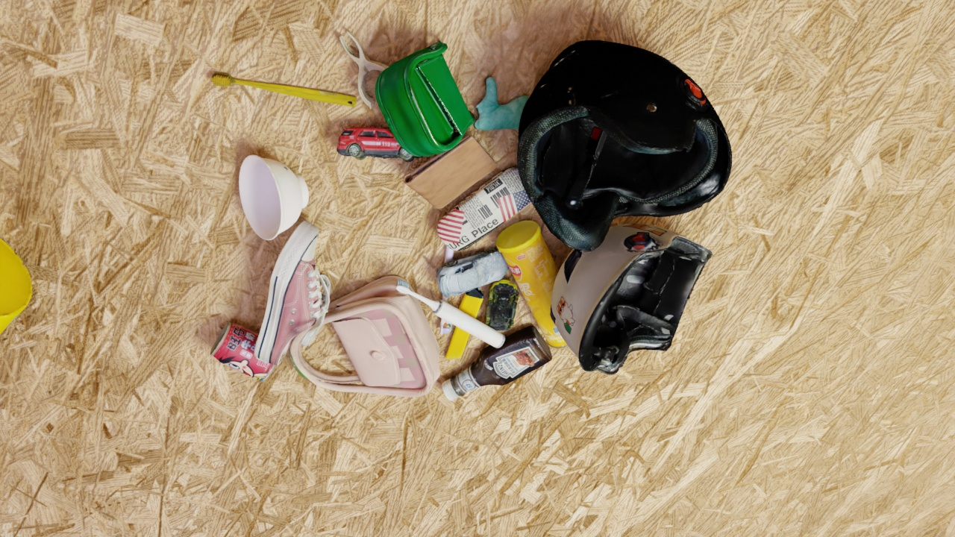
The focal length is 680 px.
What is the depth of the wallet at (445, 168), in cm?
97.2
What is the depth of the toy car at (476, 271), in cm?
107.1
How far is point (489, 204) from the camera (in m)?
0.998
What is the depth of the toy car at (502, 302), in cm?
112.0
